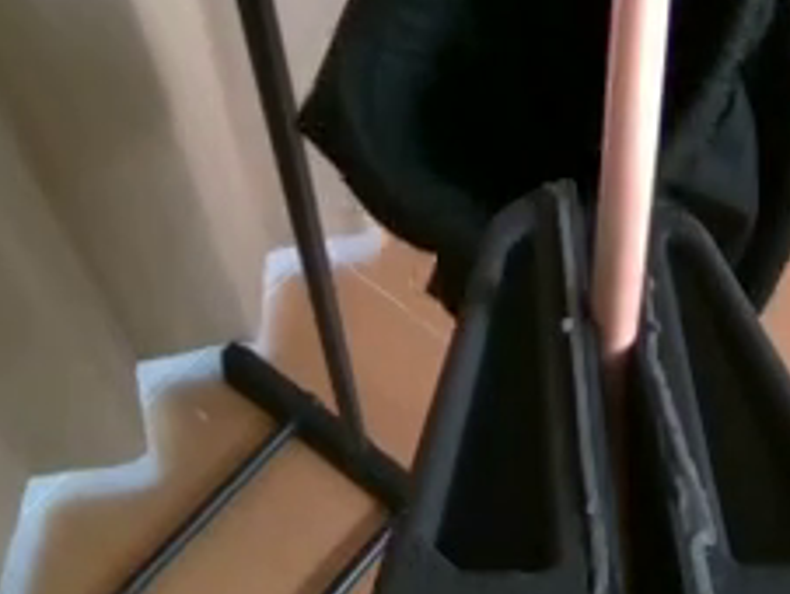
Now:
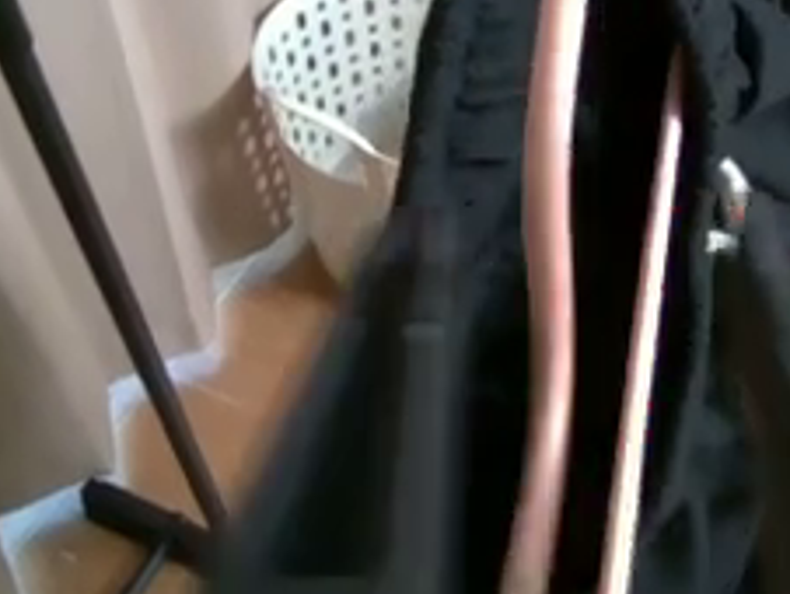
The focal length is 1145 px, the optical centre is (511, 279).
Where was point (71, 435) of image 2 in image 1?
[221, 292]
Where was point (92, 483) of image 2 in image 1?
[234, 347]
